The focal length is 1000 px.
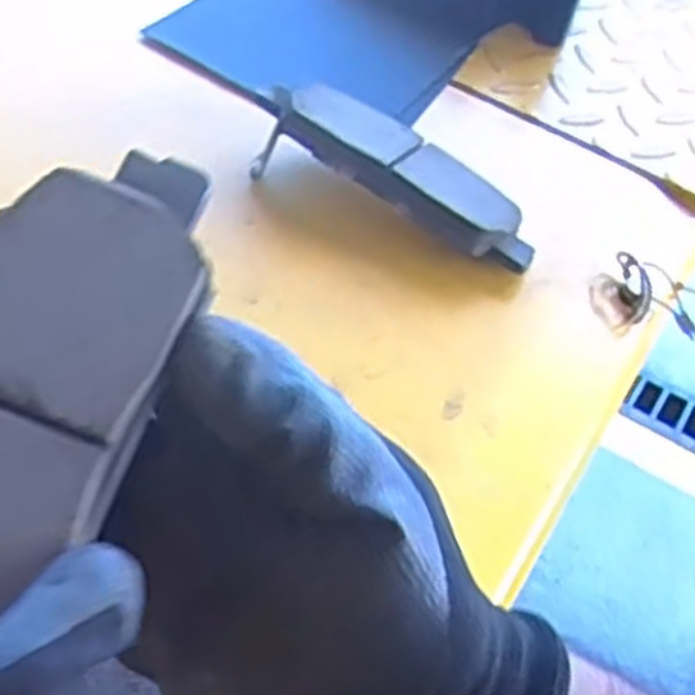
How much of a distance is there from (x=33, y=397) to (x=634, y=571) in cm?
162.4

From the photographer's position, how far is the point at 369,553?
0.231 meters

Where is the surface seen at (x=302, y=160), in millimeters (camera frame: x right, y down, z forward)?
(-20, -84, 452)

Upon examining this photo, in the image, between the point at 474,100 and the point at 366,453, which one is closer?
the point at 366,453

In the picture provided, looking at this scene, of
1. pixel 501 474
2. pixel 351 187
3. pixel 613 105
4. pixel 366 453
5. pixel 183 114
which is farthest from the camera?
pixel 613 105

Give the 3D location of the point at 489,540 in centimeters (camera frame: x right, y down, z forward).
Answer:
(5.4, 7.4, 38.2)

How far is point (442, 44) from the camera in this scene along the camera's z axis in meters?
0.576

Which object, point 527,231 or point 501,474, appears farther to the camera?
point 527,231

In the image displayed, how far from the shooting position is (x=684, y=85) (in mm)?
583

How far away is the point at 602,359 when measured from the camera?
1.460 feet

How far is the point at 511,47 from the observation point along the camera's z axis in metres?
0.579

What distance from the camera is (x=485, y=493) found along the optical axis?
0.386m

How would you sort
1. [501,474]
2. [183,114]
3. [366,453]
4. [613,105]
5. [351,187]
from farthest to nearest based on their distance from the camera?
[613,105], [183,114], [351,187], [501,474], [366,453]

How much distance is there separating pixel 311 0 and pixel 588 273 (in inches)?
9.74

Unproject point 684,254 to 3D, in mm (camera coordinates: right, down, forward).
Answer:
(168, -47, 505)

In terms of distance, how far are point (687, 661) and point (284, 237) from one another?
1438mm

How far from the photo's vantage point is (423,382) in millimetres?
399

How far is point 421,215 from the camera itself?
1.431 feet

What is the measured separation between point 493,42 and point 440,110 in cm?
7.7

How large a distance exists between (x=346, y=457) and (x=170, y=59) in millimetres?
354

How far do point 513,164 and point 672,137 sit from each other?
0.315 feet

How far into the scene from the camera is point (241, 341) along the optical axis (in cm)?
23.2
